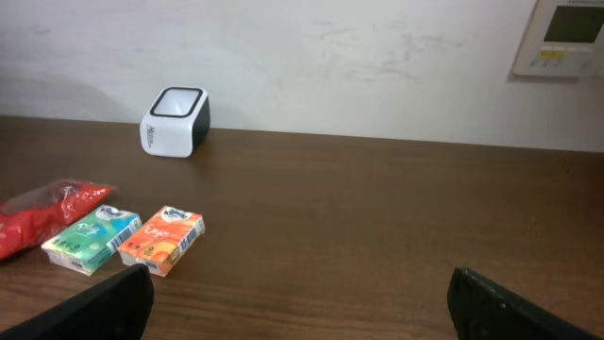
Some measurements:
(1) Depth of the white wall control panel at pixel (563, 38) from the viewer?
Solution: ~51.7 cm
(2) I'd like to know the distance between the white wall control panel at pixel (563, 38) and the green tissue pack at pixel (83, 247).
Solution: ~75.9 cm
